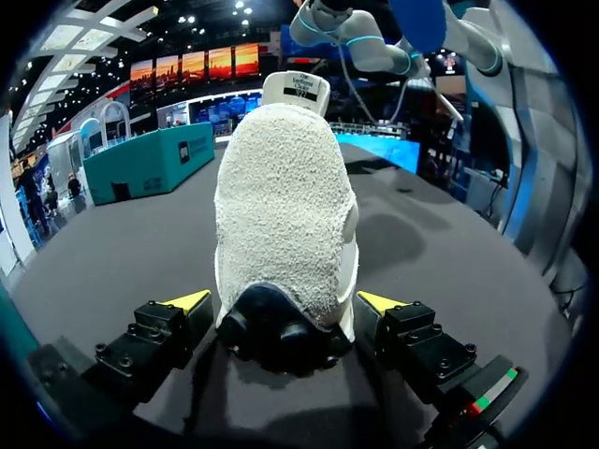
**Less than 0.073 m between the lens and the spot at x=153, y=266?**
No.

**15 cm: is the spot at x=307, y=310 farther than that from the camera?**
No.

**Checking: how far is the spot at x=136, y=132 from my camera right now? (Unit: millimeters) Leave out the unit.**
3658

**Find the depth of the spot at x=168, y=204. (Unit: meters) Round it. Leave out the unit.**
0.31

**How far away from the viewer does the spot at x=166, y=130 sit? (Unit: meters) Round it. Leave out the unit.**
0.32

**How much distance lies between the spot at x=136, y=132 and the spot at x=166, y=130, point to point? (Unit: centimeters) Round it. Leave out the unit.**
568

